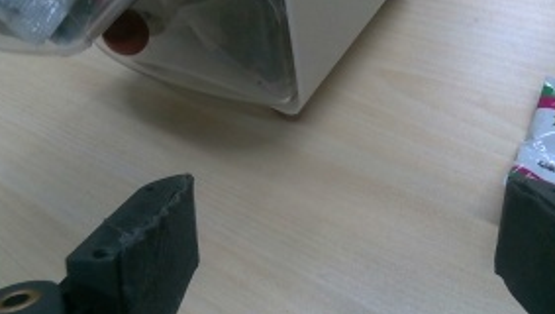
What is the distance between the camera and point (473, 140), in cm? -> 18.0
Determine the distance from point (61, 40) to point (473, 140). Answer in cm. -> 15.7
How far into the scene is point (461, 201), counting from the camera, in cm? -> 16.2
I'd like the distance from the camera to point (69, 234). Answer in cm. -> 18.0
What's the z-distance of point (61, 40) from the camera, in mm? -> 95
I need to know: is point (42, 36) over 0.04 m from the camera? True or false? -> true
